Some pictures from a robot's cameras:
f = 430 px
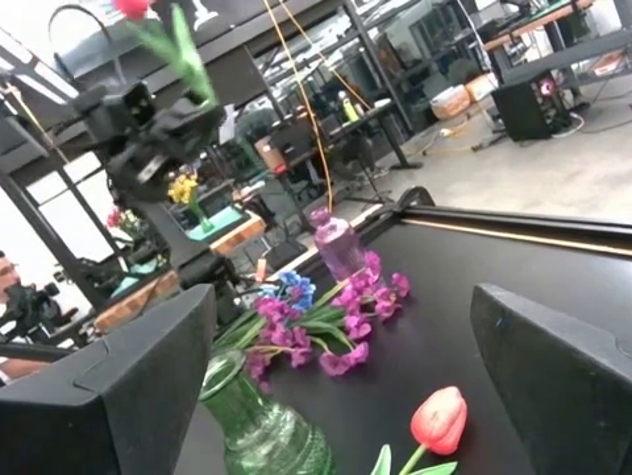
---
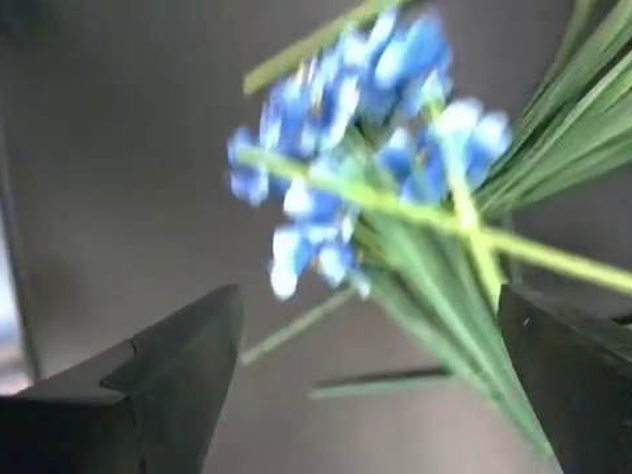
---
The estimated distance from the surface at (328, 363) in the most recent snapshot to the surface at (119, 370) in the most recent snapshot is 15 cm.
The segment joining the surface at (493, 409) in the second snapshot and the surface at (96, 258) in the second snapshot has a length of 23 cm.
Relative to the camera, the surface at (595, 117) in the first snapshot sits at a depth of 320 cm.
